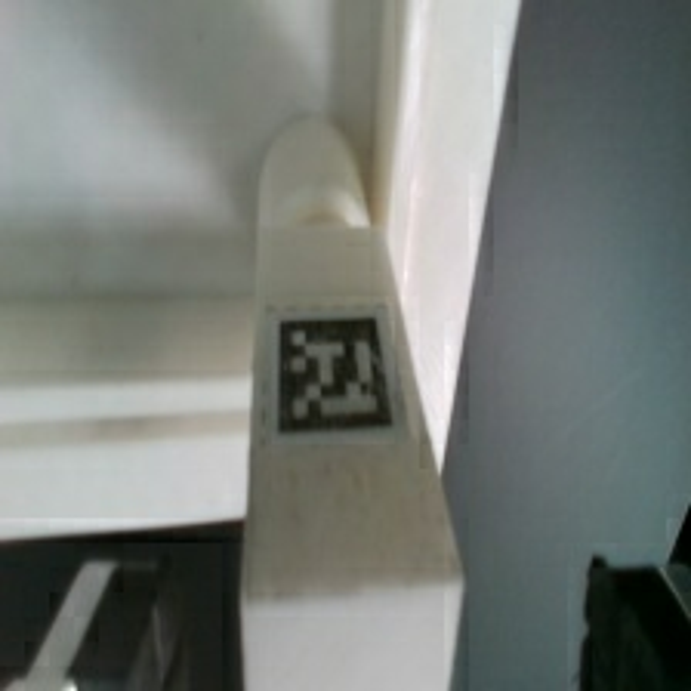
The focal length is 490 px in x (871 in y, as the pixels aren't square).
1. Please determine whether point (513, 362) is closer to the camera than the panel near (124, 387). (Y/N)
N
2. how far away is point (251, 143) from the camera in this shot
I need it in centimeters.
14.9 cm
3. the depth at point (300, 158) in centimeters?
13.7 cm
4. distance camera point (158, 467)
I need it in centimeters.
15.2 cm
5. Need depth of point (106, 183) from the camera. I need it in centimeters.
14.7 cm
